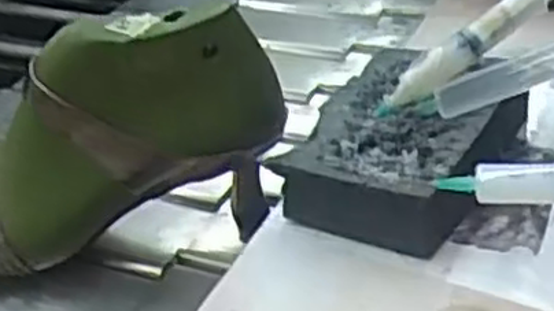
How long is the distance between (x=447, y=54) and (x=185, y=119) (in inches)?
5.43

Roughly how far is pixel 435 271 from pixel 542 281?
45 mm

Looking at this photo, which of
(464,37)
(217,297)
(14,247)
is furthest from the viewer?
(14,247)

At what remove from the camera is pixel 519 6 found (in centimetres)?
46.1

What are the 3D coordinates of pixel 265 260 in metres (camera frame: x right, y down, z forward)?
(-0.005, 0.048, 0.424)

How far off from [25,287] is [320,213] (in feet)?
0.578

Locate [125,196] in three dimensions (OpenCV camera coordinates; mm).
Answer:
(-79, 22, 499)

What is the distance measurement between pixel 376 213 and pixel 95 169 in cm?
15.8

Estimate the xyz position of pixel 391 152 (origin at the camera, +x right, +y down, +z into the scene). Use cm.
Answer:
(5.3, -0.1, 43.6)

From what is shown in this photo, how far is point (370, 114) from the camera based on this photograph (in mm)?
461

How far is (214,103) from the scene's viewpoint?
1.608ft

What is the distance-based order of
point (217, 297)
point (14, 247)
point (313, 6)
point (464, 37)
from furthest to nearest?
point (313, 6) → point (14, 247) → point (464, 37) → point (217, 297)

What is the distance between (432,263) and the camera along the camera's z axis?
411 millimetres

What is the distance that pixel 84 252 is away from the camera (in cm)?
52.4

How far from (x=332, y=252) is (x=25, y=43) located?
17.05 inches

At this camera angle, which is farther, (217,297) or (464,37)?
(464,37)

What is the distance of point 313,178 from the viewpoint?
425 millimetres

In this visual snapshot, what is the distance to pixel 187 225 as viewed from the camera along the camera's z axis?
0.550 m

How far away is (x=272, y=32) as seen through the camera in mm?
736

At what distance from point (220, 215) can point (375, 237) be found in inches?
5.93

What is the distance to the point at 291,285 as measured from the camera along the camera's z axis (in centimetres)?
40.9

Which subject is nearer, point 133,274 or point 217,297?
point 217,297

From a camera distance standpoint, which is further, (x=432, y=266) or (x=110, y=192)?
(x=110, y=192)
